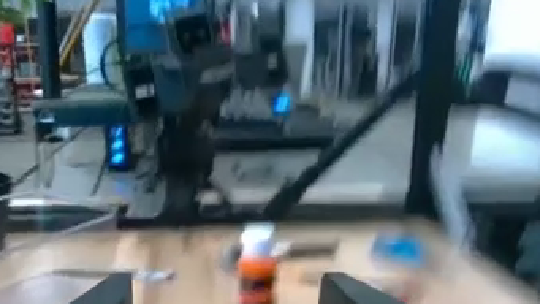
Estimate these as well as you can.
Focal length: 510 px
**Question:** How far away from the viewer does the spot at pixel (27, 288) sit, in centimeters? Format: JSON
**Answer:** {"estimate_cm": 53.8}

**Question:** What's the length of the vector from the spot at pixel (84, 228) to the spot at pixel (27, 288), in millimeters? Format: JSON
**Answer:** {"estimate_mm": 185}

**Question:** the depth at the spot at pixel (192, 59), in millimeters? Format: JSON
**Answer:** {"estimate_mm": 610}

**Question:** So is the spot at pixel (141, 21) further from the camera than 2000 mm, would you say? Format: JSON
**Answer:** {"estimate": false}

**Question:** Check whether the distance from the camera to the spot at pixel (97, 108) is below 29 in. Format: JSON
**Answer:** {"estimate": false}

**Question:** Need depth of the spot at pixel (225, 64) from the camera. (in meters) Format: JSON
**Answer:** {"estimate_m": 0.606}

